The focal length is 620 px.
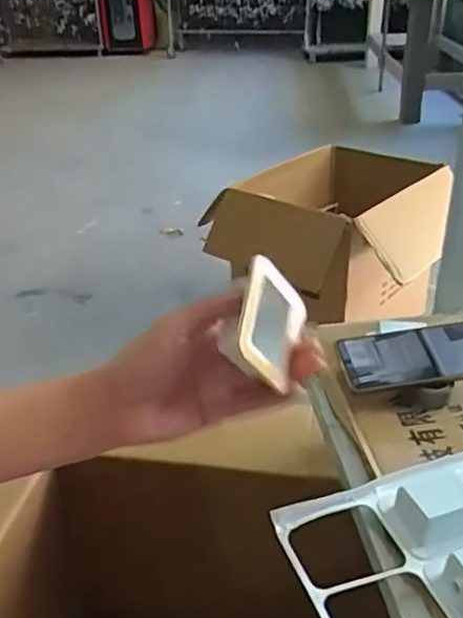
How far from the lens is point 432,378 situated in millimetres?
626

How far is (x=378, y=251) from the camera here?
56.23 inches

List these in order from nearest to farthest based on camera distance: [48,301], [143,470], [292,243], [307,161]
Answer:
1. [143,470]
2. [292,243]
3. [307,161]
4. [48,301]

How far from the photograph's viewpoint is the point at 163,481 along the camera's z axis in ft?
2.62

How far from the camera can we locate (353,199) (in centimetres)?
196.7

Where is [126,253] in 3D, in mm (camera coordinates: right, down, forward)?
(-419, -222, 2450)

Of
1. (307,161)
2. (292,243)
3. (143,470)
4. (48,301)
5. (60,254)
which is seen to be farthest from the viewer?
(60,254)

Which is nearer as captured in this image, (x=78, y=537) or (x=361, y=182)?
(x=78, y=537)

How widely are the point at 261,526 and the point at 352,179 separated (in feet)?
4.44

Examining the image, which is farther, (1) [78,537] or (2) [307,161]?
(2) [307,161]

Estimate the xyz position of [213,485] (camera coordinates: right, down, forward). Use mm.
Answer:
(-23, 229, 801)

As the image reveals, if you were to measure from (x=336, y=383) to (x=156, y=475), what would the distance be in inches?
11.16

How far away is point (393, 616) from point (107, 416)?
0.25 meters

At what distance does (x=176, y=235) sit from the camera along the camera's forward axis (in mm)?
2541

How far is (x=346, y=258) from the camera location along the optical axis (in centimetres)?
141.5

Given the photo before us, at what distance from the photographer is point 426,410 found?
0.62m

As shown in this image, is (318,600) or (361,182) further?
(361,182)

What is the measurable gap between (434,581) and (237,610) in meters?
0.55

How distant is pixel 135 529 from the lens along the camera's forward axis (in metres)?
0.83

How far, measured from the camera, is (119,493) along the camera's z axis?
79.8 centimetres

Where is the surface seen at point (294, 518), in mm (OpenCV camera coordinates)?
(52, 173, 510)

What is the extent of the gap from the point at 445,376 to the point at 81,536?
515 mm

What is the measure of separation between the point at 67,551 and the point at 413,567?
519 millimetres
